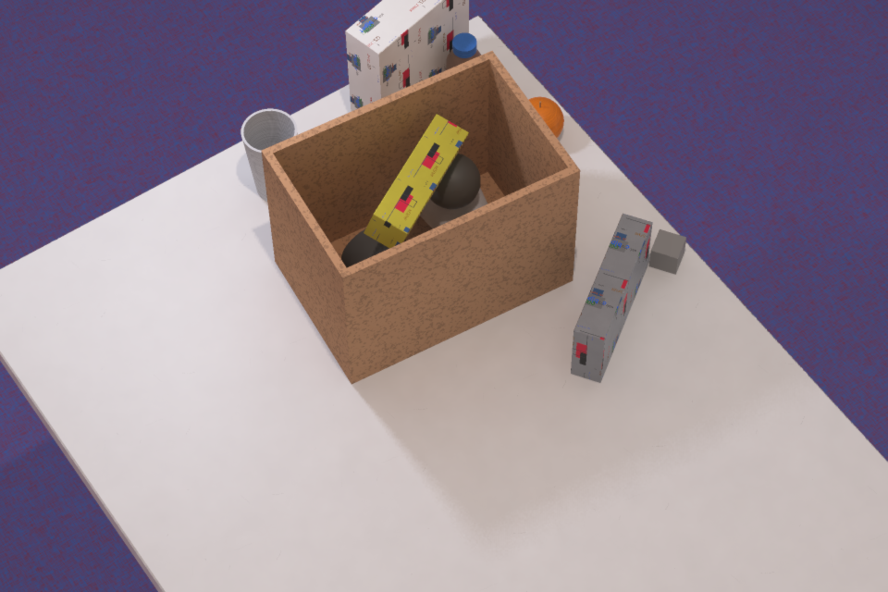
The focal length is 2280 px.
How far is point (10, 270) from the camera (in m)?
2.756
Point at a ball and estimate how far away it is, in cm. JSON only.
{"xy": [458, 184], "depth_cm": 264.8}
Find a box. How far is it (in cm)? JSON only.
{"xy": [416, 182], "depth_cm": 256.5}
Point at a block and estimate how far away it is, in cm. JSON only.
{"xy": [667, 252], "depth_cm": 272.1}
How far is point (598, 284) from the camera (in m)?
2.624
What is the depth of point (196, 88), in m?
3.988
